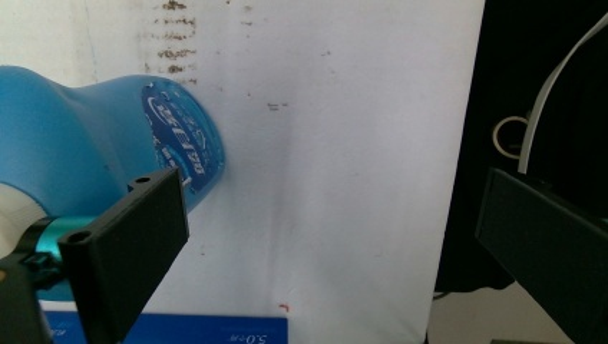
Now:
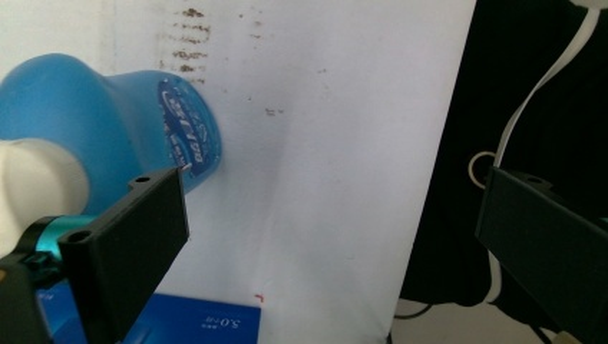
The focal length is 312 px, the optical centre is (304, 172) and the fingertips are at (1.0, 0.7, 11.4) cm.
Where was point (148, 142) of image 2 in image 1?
[132, 161]
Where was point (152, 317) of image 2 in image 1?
[173, 341]
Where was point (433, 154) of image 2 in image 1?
[459, 132]
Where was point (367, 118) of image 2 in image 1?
[382, 100]
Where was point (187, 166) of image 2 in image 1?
[186, 182]
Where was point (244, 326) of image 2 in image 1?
[271, 340]
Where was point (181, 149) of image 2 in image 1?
[177, 163]
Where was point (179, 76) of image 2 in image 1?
[168, 79]
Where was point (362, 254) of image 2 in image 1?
[389, 251]
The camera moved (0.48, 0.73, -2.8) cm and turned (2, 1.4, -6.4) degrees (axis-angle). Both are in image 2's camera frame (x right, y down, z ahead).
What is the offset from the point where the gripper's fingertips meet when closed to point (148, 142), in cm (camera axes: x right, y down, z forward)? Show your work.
Same point in image 1: (132, 161)
Lens distortion: small
Corrected for the turn = (132, 161) rotated by (-2, -1.4, 6.4) degrees = (124, 152)
Parallax in x = 124 − 148 = -24 px
Pixels from centre = 124 − 304 = -180 px
Depth = (focal length × move right − pixels from centre × move ahead) ÷ parallax = (312 × 0.48 − (-180) × (-2.8)) ÷ (-24) = (149.76 − 504) ÷ (-24) = -354.24 ÷ (-24) = 14.8 cm
Right of the camera = (x − centre x) × depth ÷ focal length = (148 − 304) × 14.8 ÷ 312 = -7.4 cm
Down from the camera = (y − centre y) × depth ÷ focal length = (142 − 172) × 14.8 ÷ 312 = -1.4 cm
From the fingertips = (right, down, depth) − fingertips = (-7.4, -1.4, 14.8) − (1.0, 0.7, 11.4) = (-8.4, -2.1, 3.4) cm
If I closed now, would that point be between the fingertips? no
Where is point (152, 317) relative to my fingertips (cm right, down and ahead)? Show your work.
Same point in image 1: (173, 341)
Lens distortion: small
Corrected for the turn = (173, 341) rotated by (-2, -1.4, 6.4) degrees = (142, 341)
Parallax in y = 341 − 317 = 24 px
Pixels from centre = 341 − 172 = 169 px
Depth = (focal length × move down − pixels from centre × move ahead) ÷ parallax = (312 × 0.73 − 169 × (-2.8)) ÷ 24 = (227.76 − (-473.2)) ÷ 24 = 700.96 ÷ 24 = 29.2 cm
Right of the camera = (x − centre x) × depth ÷ focal length = (152 − 304) × 29.2 ÷ 312 = -14.2 cm
Down from the camera = (y − centre y) × depth ÷ focal length = (317 − 172) × 29.2 ÷ 312 = 13.6 cm
From the fingertips = (right, down, depth) − fingertips = (-14.2, 13.6, 29.2) − (1.0, 0.7, 11.4) = (-15.2, 12.9, 17.8) cm
If I closed now, would that point be between the fingertips? no
